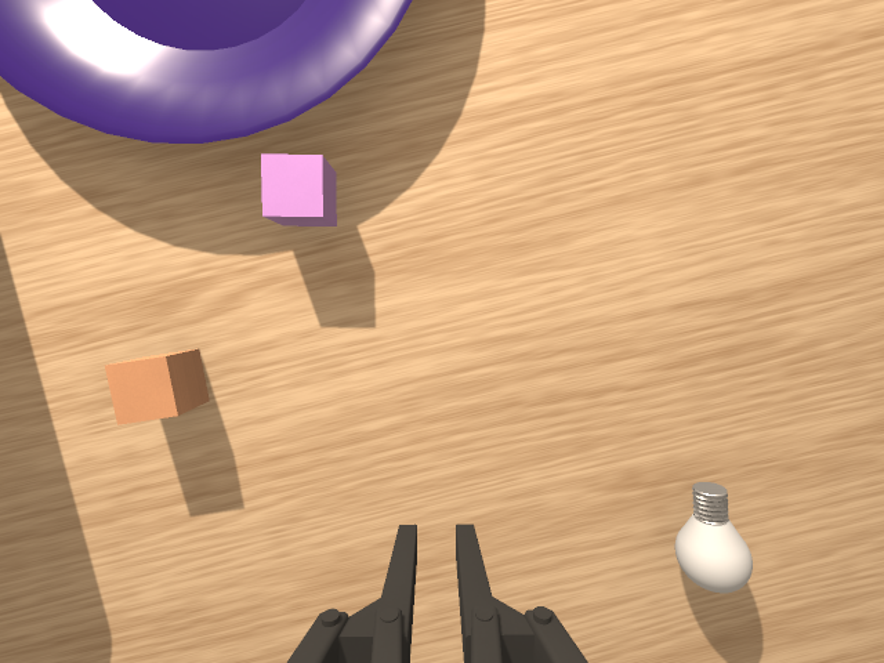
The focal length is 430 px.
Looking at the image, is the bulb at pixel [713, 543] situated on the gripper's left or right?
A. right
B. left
A
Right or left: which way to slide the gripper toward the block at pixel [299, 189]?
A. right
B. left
B
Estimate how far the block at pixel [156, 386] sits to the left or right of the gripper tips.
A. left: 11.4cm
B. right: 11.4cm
A
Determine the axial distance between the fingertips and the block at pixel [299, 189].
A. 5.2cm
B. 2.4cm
B
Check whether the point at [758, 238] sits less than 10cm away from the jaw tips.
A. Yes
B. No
B
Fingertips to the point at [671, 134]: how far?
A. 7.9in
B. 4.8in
A
